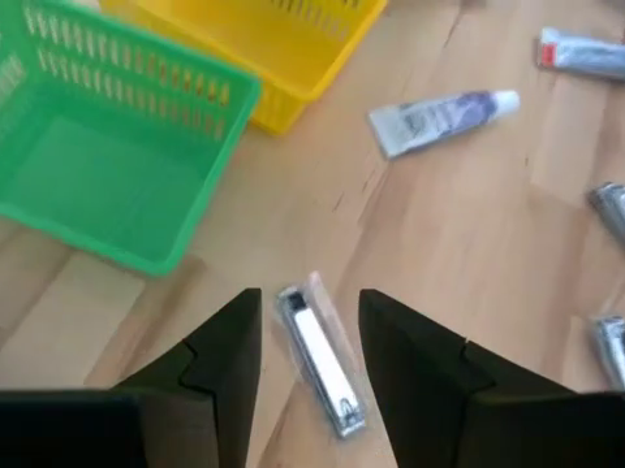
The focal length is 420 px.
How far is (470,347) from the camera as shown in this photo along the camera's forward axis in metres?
0.07

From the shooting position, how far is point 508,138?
1.038 feet

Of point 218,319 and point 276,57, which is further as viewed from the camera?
point 276,57

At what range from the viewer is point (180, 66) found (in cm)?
21.2

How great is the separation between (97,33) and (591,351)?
334mm

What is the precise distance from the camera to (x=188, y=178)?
0.791 ft

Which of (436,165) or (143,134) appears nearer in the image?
(143,134)

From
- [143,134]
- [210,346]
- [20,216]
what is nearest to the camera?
[210,346]

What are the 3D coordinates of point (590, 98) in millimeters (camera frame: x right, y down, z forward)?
(219, -108, 354)

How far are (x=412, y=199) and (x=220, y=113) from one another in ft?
0.43

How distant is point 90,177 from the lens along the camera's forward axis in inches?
8.93

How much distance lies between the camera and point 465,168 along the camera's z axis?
297 mm

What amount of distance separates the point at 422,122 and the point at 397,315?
0.754 ft

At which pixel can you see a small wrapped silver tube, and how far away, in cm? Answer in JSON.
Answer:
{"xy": [320, 360], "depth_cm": 21.6}

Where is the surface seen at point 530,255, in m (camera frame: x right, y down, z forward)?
(0.139, 0.014, 0.284)

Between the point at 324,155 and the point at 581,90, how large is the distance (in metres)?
0.23

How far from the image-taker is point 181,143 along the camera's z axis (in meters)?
0.25

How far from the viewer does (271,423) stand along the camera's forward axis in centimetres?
20.7
